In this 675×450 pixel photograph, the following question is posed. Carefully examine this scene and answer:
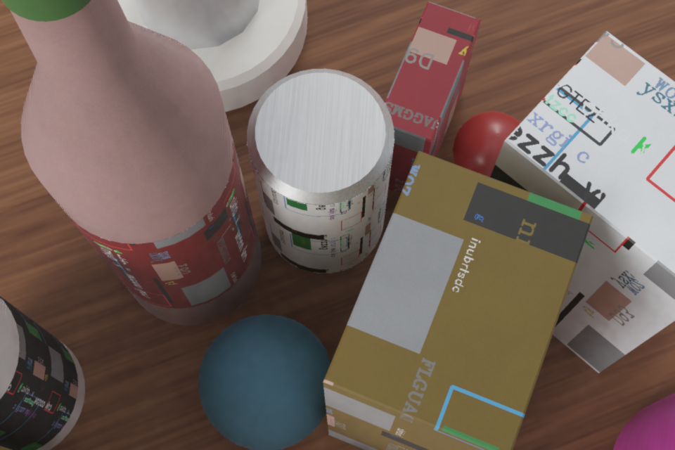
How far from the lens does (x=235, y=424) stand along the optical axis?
18.36 inches

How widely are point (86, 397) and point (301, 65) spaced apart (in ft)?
0.738

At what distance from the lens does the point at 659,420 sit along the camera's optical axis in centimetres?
44.9

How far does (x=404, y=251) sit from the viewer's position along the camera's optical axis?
37.0 cm

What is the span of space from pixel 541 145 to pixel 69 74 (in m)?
0.186

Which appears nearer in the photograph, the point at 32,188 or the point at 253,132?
the point at 253,132

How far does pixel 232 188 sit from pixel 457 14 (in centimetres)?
16.3

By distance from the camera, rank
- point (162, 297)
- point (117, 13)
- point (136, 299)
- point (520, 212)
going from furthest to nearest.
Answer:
point (136, 299) > point (162, 297) > point (520, 212) > point (117, 13)

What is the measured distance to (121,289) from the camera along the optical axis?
0.543m

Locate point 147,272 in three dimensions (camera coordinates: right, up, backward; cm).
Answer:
(-8.3, -2.1, -43.5)

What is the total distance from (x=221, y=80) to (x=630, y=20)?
0.248 metres

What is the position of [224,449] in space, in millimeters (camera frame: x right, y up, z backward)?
(-59, -117, -516)

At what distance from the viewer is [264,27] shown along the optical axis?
554mm

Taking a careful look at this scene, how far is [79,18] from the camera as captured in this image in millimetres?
279

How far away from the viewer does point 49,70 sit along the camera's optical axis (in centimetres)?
30.6

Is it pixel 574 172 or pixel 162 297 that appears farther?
pixel 162 297

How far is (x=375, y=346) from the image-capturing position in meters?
0.359

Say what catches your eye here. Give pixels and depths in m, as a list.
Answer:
- ball (264, 382): 0.460 m
